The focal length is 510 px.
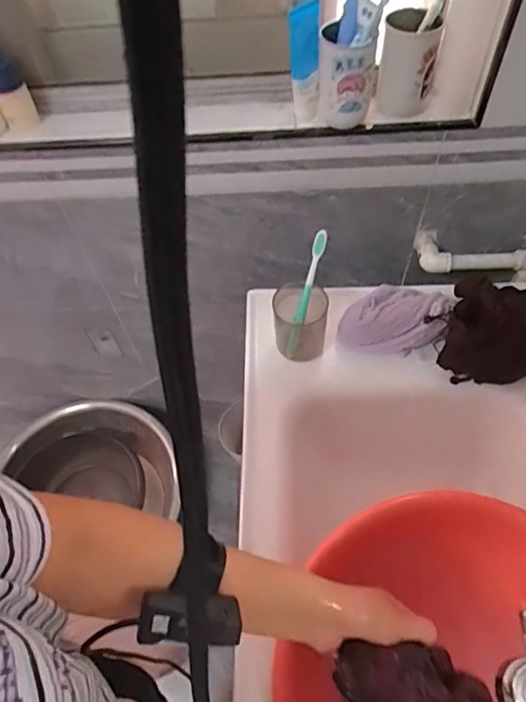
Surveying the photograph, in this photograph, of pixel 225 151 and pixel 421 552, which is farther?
pixel 225 151

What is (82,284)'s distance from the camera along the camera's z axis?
114.2 cm

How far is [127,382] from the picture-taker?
5.107 ft

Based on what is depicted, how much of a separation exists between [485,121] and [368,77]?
190mm

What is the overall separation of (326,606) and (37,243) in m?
0.892

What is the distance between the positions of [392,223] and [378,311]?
12.75 inches

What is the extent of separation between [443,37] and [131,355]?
106.2cm

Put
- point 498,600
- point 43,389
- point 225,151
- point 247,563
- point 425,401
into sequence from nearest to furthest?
point 247,563
point 498,600
point 425,401
point 225,151
point 43,389

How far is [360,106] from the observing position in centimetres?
76.4

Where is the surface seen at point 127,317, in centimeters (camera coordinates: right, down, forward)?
(-33.9, -8.3, 126.4)

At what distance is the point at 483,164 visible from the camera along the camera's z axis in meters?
0.830

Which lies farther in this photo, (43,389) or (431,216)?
(43,389)

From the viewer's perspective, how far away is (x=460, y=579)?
21.18 inches

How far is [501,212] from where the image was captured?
2.977ft

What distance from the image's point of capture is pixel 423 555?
1.788 feet

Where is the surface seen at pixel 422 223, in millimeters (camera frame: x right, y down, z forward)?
(294, -235, 934)

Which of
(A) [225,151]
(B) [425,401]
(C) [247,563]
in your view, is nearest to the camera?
(C) [247,563]

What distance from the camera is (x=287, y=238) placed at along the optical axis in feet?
3.295

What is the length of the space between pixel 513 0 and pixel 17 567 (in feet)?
2.571

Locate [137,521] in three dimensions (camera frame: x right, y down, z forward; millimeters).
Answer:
(-100, 136, 402)

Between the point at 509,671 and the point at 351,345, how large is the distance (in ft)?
1.421

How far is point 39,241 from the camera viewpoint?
1.016m

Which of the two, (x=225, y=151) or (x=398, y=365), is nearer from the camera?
(x=398, y=365)
